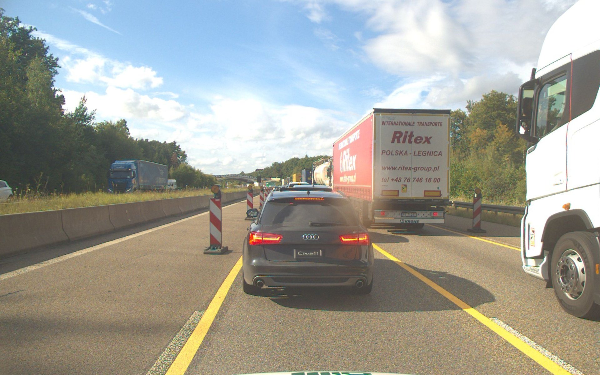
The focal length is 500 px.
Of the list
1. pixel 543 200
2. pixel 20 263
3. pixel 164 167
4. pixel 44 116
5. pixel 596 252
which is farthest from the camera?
pixel 164 167

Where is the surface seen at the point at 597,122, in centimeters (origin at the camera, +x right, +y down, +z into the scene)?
(331, -66, 570)

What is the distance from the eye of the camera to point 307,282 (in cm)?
633

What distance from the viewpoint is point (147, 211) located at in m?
21.2

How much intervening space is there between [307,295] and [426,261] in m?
5.01

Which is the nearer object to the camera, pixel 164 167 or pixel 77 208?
pixel 77 208

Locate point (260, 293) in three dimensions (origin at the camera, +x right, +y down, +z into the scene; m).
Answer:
(-0.57, 1.32, 6.43)

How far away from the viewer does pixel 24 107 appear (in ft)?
173

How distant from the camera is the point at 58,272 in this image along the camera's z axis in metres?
8.74

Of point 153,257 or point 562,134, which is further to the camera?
point 153,257

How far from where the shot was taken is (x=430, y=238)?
51.4ft

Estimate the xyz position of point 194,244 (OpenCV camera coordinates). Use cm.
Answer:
(-287, 149, 1316)

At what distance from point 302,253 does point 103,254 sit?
636 centimetres

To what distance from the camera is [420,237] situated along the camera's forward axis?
15.8 meters

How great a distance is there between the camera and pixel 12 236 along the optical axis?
10853 mm

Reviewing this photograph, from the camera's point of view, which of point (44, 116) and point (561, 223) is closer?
point (561, 223)

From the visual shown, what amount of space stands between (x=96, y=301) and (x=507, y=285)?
6193 mm

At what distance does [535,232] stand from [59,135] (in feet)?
198

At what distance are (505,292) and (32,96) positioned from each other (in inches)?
2275

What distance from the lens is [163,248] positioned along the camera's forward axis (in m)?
12.2

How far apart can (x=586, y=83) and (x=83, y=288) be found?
7223mm

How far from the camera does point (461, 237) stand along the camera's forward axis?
15.8m

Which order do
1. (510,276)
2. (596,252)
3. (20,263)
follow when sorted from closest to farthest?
(596,252) < (510,276) < (20,263)
